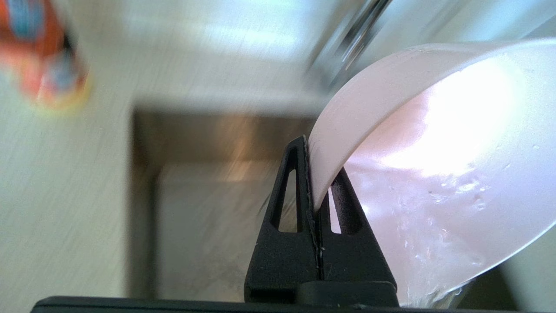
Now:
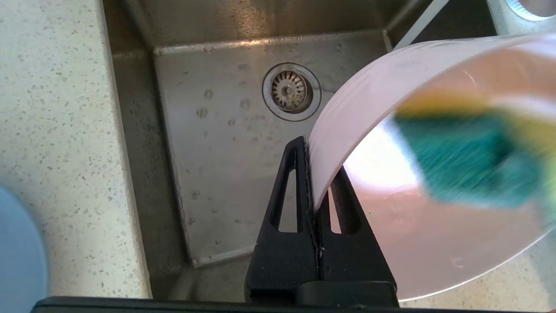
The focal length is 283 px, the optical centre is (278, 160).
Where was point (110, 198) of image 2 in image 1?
out of view
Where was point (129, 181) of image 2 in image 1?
out of view
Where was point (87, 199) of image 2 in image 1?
out of view
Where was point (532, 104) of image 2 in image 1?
out of view
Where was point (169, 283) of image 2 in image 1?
out of view
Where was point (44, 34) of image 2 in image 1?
[72, 211]
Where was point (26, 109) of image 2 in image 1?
[31, 297]
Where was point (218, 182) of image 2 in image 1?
out of view
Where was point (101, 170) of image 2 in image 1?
out of view
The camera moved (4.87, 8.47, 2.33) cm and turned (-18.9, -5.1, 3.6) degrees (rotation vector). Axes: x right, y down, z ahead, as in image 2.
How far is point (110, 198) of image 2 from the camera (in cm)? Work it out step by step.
Match in image 1: out of view, so can't triangulate
Depth by eye ~ 25.0 cm
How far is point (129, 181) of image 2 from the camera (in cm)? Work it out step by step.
Match in image 1: out of view, so can't triangulate
Depth by eye ~ 26.1 cm
